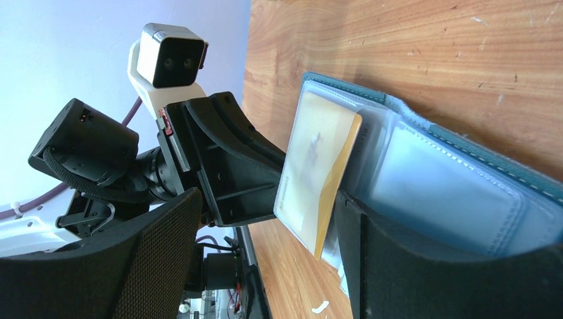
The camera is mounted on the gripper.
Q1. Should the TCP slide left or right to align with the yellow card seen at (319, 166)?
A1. right

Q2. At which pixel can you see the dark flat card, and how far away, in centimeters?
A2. Not in view

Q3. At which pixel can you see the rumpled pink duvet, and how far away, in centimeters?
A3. Not in the image

